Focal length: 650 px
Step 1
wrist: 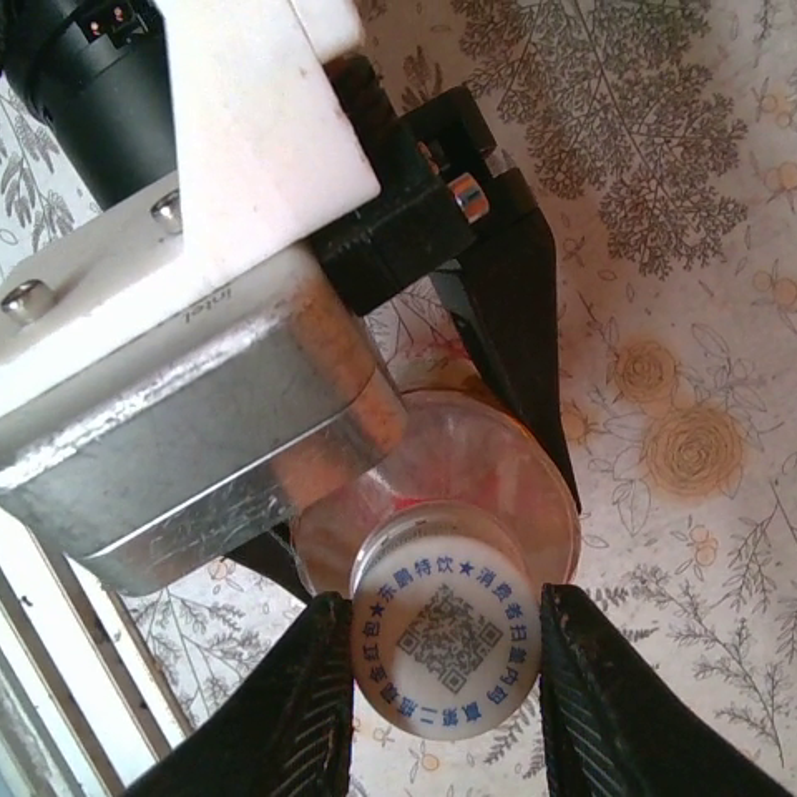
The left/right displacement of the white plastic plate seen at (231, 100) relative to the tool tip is 21 mm to the left.
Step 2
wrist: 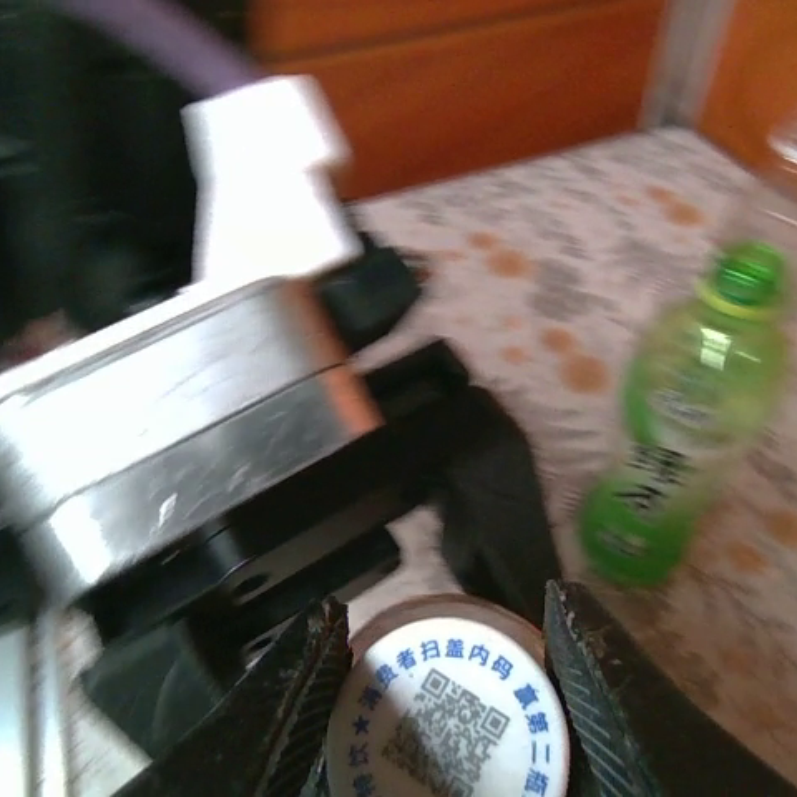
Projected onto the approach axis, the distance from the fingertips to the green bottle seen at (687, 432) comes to 167 mm.
